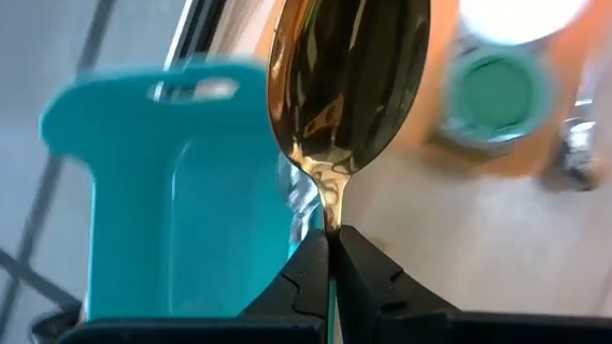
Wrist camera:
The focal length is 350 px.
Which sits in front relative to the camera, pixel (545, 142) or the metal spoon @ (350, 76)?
the metal spoon @ (350, 76)

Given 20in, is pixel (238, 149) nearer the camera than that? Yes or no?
yes

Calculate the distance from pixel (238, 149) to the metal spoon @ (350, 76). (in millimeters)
approximately 202mm

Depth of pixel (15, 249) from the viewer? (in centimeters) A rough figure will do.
approximately 145cm

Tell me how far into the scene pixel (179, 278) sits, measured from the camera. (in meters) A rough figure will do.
approximately 0.29m

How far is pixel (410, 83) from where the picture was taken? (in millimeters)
approximately 98mm

